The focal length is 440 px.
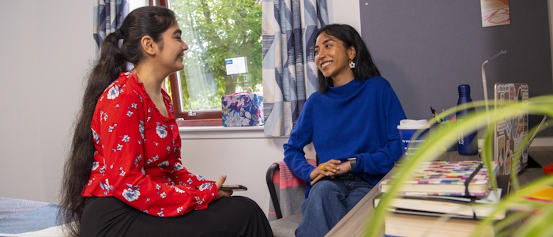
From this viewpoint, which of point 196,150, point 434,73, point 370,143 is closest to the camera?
point 370,143

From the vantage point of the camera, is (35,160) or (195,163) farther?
(35,160)

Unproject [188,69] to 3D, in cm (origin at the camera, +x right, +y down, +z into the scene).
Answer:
(-67, -38, 340)

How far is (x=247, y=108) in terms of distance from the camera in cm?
293

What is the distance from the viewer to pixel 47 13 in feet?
12.3

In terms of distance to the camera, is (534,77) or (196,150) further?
(196,150)

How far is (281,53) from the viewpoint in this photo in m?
2.65

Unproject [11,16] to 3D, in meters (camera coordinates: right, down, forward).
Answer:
(-2.31, -0.89, 3.88)

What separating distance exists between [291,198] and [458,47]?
3.82 ft

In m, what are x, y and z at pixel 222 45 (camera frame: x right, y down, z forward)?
(-0.40, -0.54, 3.27)

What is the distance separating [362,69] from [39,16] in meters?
2.99

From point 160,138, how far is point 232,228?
432 millimetres

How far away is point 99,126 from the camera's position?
1.59m

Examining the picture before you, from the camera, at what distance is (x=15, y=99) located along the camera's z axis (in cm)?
390

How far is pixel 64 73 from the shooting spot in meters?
3.68

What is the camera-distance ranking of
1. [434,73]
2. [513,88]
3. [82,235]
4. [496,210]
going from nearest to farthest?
[496,210], [513,88], [82,235], [434,73]

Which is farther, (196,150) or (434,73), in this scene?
(196,150)

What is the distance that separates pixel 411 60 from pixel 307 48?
1.88 ft

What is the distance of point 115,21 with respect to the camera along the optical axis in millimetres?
3236

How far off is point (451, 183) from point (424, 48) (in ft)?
6.07

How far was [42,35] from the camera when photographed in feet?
12.4

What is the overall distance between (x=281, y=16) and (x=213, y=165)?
112cm

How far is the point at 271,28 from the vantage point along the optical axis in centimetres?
270
